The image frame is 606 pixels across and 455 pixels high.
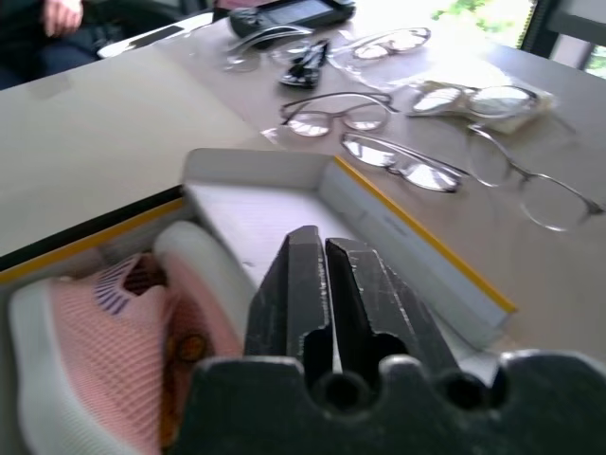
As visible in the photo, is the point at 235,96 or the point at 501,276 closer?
the point at 501,276

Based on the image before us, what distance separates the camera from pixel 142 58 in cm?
53.6

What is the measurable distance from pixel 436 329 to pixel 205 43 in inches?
24.08

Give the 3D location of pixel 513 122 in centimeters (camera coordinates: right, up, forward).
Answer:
(21.3, 10.3, 36.6)

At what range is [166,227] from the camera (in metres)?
0.26

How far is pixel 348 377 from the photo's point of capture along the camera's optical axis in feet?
0.20

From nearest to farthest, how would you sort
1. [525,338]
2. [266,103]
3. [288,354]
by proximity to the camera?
1. [288,354]
2. [525,338]
3. [266,103]

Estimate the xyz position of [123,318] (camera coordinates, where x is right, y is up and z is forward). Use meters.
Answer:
(-0.091, -0.048, 0.194)

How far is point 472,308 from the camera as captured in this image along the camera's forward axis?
0.701ft

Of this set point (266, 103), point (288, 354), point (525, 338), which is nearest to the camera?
point (288, 354)

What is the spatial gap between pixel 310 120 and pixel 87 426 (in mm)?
339

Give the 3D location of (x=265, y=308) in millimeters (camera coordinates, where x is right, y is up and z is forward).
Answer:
(-6, -16, 71)

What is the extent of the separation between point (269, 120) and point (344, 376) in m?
0.38

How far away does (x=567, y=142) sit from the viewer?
357 millimetres

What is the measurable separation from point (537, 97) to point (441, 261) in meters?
0.27

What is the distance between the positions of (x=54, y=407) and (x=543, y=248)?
30.9cm

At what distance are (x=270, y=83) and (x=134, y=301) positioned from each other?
35.7cm

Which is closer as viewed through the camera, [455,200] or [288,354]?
[288,354]

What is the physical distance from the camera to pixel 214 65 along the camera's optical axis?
0.52 meters

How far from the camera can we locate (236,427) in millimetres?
51

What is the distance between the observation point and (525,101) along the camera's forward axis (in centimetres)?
36.9

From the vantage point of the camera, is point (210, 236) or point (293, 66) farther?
point (293, 66)

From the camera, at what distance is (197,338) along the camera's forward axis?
207 mm
